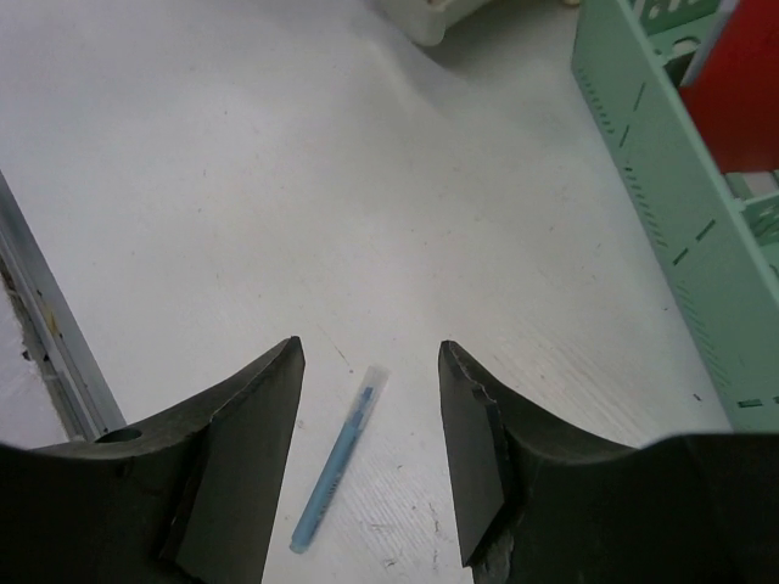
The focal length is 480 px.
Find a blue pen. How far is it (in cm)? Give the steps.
Location: (374, 382)
Edge pixels: (294, 552), (380, 368)
Span in pixels = √((380 − 294)² + (552 − 368)²) = 203 px
Real span ≈ 12.3 cm
Distance from the camera = focal length × real span / span in pixels = 480 × 12.3 / 203 = 29.1 cm
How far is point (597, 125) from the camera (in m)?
0.315
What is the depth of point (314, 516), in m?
0.287
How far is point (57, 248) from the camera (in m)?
0.404
